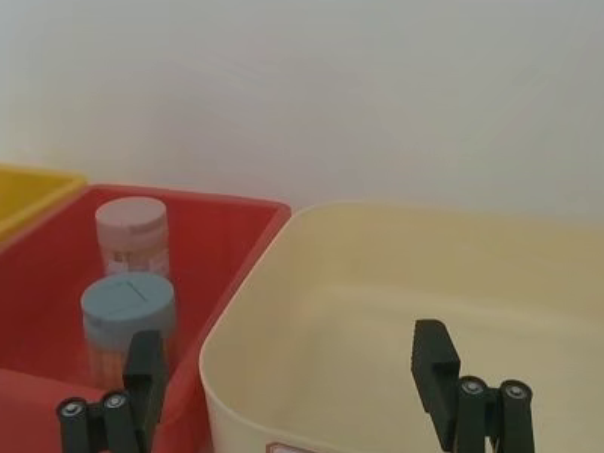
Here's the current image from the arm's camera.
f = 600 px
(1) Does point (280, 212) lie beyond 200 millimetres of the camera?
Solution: Yes.
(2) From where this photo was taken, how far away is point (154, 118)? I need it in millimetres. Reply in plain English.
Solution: From where the picture was taken, point (154, 118) is about 527 millimetres away.
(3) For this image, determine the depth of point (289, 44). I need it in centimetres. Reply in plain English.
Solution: The distance between the lens and point (289, 44) is 46.1 centimetres.
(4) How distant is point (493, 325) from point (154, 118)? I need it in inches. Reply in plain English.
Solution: The Euclidean distance from point (154, 118) to point (493, 325) measures 13.0 inches.
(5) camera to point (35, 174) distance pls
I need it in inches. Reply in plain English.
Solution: Point (35, 174) is at a depth of 19.5 inches.
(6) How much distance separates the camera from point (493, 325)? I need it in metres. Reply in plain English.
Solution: The camera sees point (493, 325) at a depth of 0.433 metres.
